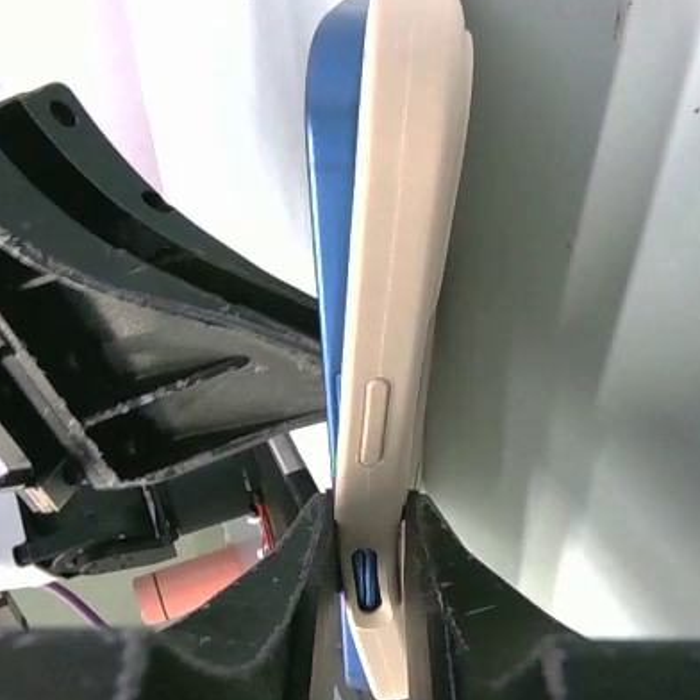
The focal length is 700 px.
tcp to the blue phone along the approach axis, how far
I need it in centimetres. roughly 4.4 centimetres
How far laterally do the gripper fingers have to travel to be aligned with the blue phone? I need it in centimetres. left by 0.5 centimetres
